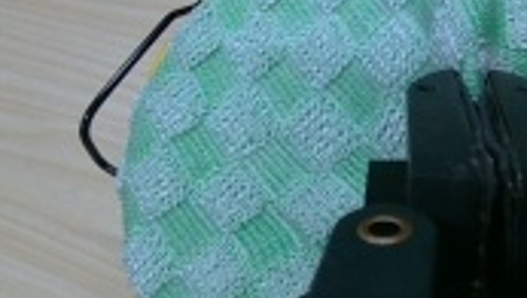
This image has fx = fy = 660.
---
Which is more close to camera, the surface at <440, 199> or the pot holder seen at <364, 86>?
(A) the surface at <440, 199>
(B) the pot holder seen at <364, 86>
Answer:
A
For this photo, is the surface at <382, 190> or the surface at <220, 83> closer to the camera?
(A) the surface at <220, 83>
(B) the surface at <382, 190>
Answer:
B
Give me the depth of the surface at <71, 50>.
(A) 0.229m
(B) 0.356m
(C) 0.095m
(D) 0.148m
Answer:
B
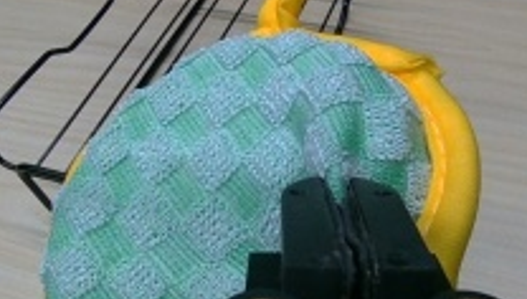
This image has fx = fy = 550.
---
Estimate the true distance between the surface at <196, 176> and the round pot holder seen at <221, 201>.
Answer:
0.009m
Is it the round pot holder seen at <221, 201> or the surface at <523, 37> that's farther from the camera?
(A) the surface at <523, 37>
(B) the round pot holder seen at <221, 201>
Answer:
A
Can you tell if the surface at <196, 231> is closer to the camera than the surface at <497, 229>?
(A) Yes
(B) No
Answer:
A
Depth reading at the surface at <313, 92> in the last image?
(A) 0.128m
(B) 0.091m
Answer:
A
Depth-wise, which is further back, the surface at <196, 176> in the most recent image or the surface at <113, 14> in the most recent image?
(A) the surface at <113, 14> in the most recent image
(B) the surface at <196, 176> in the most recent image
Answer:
A
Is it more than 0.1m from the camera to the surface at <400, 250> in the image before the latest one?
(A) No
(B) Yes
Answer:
A
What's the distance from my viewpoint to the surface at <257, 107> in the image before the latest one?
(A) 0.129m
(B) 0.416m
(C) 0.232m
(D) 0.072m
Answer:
A
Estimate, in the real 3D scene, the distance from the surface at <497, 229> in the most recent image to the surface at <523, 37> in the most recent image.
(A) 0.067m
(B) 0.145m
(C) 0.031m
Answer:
B
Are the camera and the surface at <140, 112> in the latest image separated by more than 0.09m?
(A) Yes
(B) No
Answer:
A
